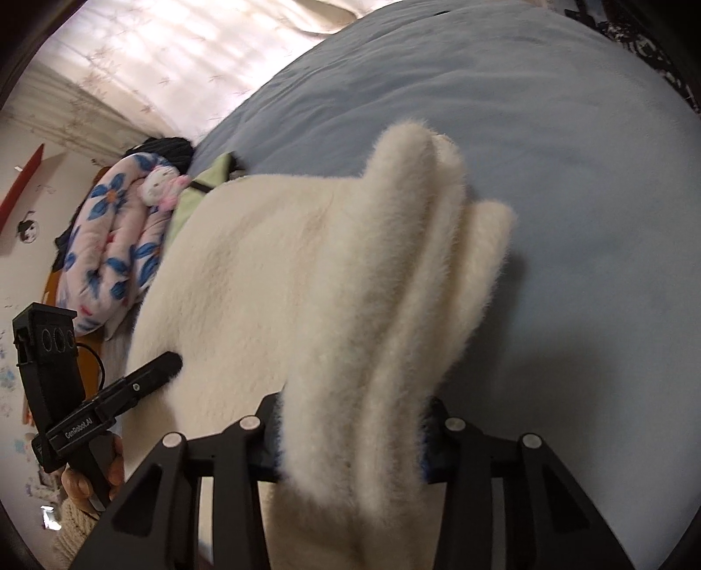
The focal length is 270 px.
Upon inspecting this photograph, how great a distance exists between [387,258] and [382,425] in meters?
0.052

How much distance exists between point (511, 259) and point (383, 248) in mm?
93

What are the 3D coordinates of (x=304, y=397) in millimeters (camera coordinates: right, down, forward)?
(-14, 29, 76)

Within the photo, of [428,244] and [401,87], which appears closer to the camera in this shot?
[428,244]

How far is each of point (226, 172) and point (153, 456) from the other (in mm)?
488

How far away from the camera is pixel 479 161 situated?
6.30 inches

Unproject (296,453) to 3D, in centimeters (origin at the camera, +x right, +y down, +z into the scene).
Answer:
(-1.7, 4.6, 7.0)

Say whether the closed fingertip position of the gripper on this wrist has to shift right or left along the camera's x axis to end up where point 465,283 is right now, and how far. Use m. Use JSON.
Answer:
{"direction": "right", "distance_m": 0.044}

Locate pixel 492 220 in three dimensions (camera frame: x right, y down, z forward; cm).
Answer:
(6.1, -3.5, 10.1)

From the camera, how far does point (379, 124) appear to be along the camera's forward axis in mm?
246

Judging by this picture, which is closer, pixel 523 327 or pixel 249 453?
pixel 249 453

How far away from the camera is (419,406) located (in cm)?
8.5

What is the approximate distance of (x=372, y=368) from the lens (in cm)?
8.0

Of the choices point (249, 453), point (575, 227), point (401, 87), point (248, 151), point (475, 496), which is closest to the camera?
point (475, 496)

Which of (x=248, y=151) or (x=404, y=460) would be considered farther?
(x=248, y=151)

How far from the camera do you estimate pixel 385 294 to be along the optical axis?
0.270 feet

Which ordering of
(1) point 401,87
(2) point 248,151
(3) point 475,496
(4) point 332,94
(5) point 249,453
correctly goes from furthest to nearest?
(2) point 248,151, (4) point 332,94, (1) point 401,87, (5) point 249,453, (3) point 475,496

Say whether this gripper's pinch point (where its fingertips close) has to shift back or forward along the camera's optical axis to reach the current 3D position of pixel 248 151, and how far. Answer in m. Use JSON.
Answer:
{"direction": "forward", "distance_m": 0.318}

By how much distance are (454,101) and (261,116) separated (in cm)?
50.2

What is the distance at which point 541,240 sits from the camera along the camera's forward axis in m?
0.121

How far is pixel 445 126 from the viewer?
193 mm

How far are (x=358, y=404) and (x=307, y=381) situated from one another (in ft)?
0.056

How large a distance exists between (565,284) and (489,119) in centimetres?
16.3

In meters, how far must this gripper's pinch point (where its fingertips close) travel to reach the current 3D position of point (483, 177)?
0.154

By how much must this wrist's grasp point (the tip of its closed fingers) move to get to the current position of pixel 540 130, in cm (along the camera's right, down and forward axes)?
(14.8, -17.1, 0.9)

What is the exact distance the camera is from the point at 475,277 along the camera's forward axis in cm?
9.9

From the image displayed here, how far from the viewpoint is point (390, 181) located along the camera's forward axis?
80 mm
